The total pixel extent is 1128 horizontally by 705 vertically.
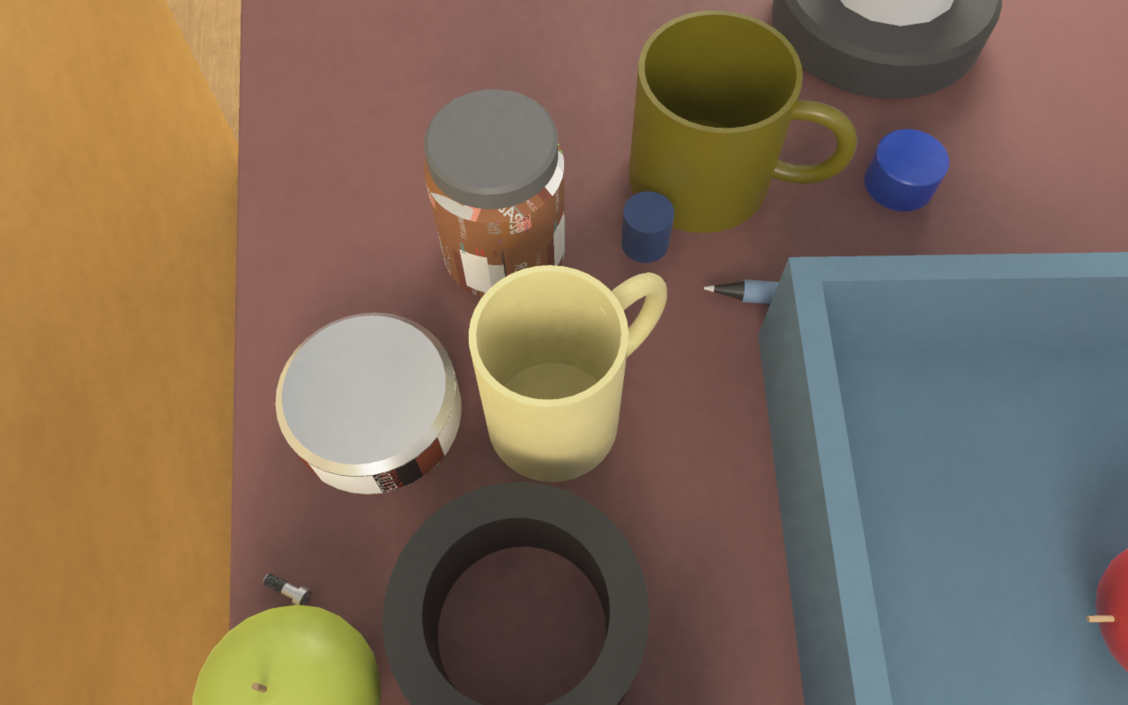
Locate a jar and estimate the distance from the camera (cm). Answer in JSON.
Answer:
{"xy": [495, 187], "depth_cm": 39.5}

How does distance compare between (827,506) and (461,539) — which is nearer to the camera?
(827,506)

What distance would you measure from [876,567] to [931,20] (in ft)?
1.060

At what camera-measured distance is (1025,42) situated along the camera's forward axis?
1.845 feet

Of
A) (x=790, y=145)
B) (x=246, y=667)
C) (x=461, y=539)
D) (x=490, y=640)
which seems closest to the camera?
(x=246, y=667)

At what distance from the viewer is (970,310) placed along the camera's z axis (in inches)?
16.65

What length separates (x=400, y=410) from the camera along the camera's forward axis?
1.358ft

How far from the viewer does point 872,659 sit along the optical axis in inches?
12.79

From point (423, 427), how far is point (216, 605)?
79.8 cm

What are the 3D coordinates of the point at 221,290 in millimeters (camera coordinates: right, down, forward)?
(-483, -88, 1259)

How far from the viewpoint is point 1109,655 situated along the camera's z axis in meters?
0.393

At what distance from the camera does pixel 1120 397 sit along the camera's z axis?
17.67 inches

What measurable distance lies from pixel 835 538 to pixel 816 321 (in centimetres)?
9.6

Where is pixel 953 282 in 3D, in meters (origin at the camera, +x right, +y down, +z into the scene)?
(0.174, -0.031, 0.400)

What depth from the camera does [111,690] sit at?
0.791 meters

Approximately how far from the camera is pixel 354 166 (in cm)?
52.2

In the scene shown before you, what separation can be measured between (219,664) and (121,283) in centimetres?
70.2

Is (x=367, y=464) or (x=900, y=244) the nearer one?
(x=367, y=464)
